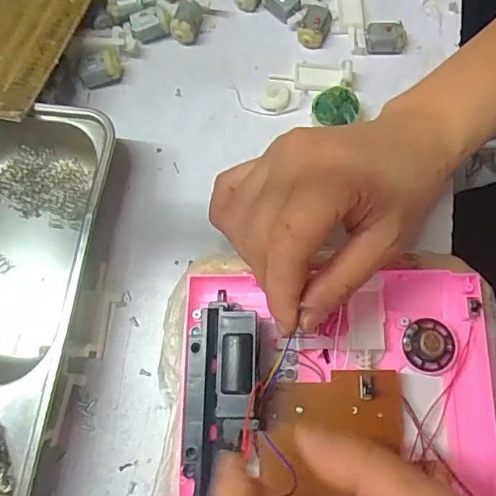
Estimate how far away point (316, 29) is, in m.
0.353
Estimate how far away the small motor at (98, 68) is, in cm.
35.1
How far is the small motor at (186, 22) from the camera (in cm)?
36.1
